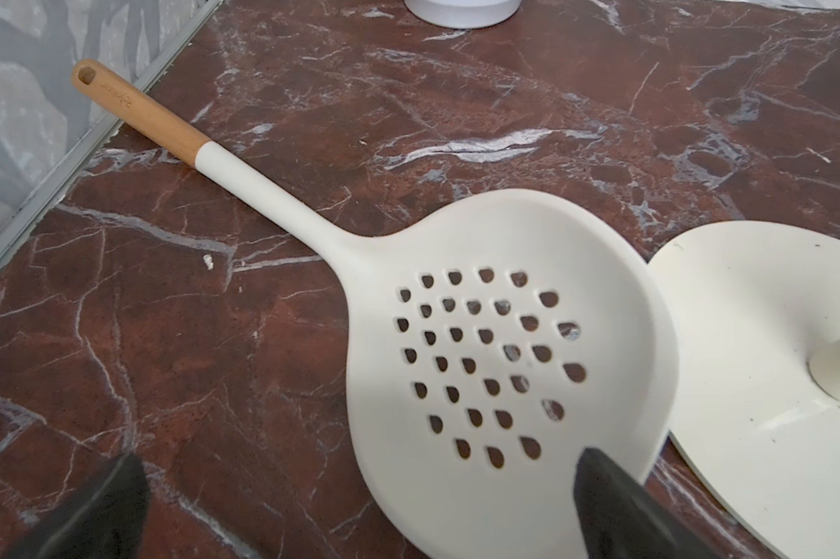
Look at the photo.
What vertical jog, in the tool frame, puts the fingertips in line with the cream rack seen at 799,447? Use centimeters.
4 centimeters down.
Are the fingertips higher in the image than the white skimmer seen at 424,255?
No.
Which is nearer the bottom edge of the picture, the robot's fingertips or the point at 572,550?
The point at 572,550.
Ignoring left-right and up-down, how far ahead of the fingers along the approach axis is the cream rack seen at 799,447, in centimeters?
About 4 centimeters.
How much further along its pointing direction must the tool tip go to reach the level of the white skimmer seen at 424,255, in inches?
About 4 inches.
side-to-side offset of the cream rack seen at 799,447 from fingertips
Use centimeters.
15 centimeters to the right.
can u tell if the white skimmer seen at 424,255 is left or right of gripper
Right.
